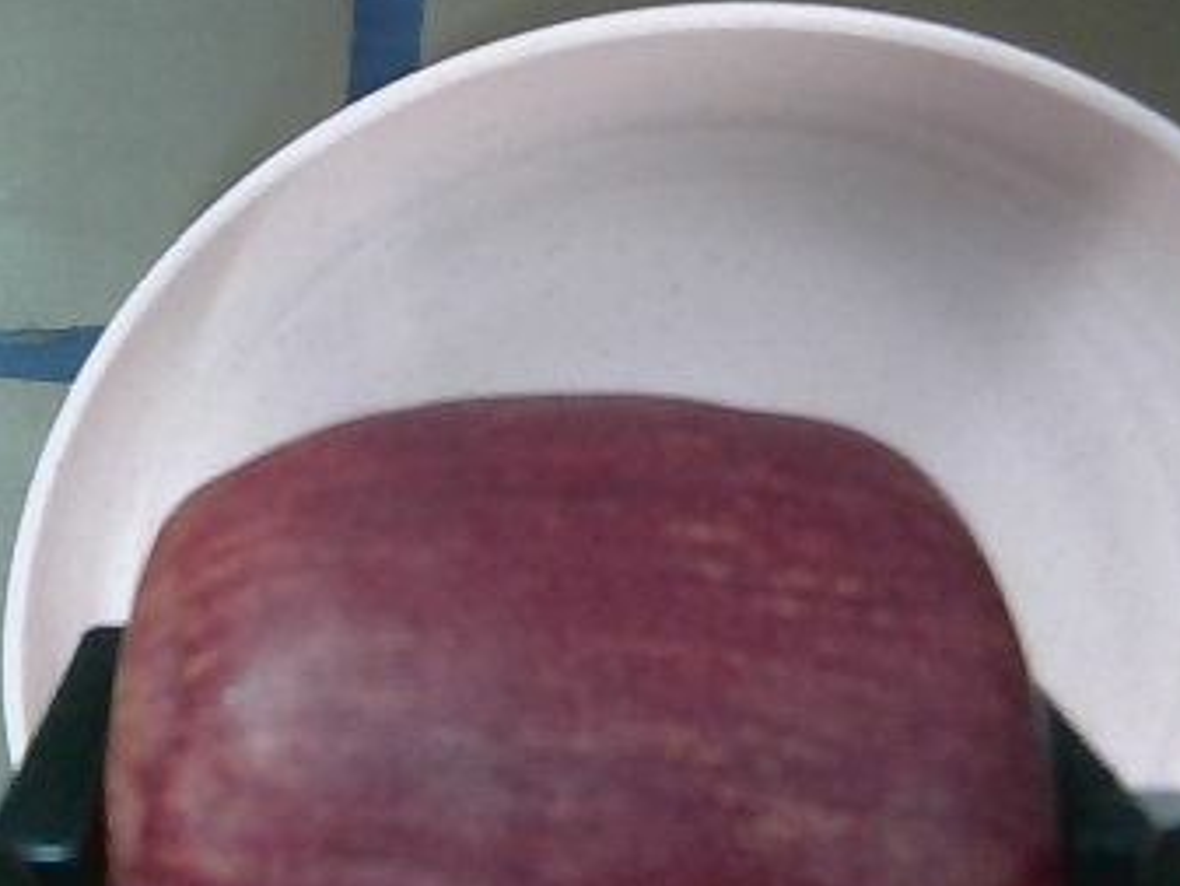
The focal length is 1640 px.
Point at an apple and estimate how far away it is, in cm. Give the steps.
Position in the image: (575, 751)
Opposite edges: (106, 773), (1045, 773)
Apparent span = 1045 - 106 = 939 px
Real span ≈ 6.7 cm
Distance from the camera = focal length · real span / apparent span = 1640 · 6.7 / 939 = 11.7 cm
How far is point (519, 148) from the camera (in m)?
0.216
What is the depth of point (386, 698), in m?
0.111
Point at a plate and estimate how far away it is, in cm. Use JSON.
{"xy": [912, 232], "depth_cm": 22.2}
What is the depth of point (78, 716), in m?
0.130
